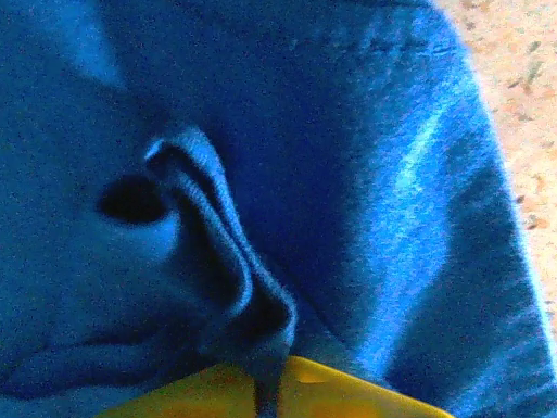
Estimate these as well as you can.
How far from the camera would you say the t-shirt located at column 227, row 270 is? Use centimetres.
8.4 centimetres.
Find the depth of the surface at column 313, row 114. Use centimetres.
7.1 centimetres.
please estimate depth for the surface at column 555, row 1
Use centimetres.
7.6 centimetres.
